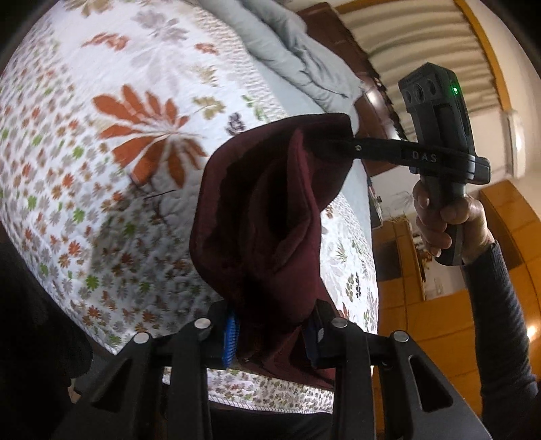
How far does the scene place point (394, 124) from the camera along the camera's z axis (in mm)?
1521

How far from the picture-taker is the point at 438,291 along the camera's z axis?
68.91 inches

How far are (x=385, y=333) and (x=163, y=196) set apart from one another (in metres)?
1.84

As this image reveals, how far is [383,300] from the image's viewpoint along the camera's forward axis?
1.63 metres

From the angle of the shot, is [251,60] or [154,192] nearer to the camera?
[154,192]

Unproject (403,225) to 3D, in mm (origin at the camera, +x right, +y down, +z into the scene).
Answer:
(1588, -53, 2090)

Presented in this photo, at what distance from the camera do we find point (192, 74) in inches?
11.56

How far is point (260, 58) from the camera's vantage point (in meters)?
0.62

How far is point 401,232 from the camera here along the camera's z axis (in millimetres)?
2057

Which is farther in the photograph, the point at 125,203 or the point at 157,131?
the point at 157,131

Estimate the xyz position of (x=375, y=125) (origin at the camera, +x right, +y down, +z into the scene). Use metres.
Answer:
(0.987, -0.978, 1.577)

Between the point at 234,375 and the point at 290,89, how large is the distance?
1026 mm

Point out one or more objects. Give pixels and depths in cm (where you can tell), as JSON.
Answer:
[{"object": "pale ribbed curtain", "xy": [416, 37]}, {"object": "white air conditioner", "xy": [516, 142]}, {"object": "grey duvet", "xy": [304, 58], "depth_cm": 75.6}]

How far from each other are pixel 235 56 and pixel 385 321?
199.4 centimetres

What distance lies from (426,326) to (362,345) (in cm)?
182.4

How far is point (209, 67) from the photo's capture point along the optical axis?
1.125 feet

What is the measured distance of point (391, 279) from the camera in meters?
1.73

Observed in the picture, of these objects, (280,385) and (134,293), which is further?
(280,385)
